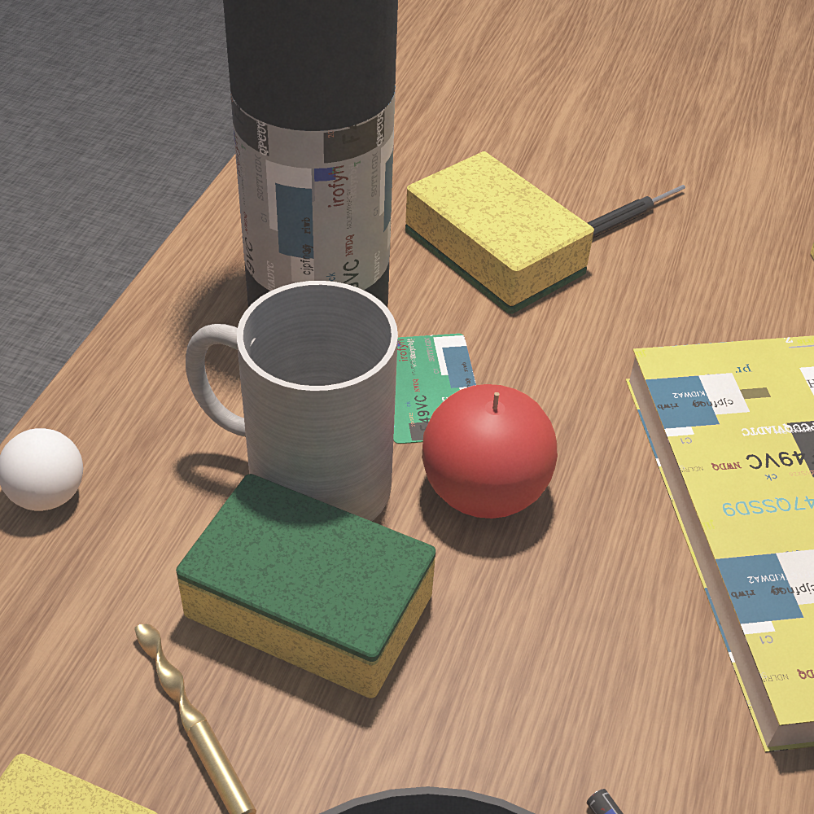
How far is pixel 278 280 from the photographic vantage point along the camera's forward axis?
67.8 centimetres

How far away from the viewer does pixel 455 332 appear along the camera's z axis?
0.728 m

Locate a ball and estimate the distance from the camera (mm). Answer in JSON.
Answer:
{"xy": [40, 469], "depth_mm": 593}

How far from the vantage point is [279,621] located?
1.769ft

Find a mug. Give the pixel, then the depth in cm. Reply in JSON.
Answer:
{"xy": [305, 422], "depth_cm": 55.1}

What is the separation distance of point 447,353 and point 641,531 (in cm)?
16.5

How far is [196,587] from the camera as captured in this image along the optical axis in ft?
1.818

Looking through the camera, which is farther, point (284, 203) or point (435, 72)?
point (435, 72)

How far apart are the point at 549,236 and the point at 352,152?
169 mm

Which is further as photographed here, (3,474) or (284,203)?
(284,203)

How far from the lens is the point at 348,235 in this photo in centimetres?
65.5

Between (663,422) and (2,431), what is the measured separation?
117.0cm

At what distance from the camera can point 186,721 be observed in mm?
533

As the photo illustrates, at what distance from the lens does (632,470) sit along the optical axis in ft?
2.153

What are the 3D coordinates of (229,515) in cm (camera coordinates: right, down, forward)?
(-8.6, 5.3, 57.5)

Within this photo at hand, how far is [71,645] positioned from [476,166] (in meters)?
0.408

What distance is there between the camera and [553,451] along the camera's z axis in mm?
603

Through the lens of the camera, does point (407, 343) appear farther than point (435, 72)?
No

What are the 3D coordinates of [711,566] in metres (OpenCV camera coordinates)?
(0.153, 0.080, 0.594)
